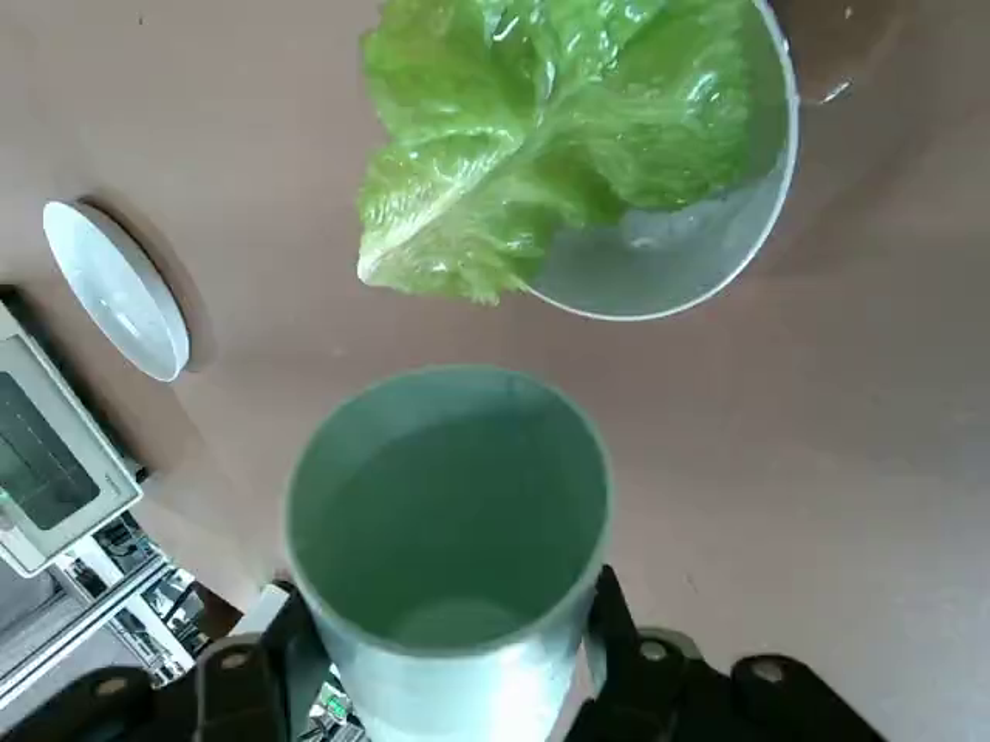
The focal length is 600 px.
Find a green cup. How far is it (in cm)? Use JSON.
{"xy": [447, 510], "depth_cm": 15.6}
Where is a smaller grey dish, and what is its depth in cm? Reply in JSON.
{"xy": [665, 255], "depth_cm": 21.2}
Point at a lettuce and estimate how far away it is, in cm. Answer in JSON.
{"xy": [526, 133], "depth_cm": 18.9}
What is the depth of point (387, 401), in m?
0.136
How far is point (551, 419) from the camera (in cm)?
13.1
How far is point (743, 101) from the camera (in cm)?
15.3
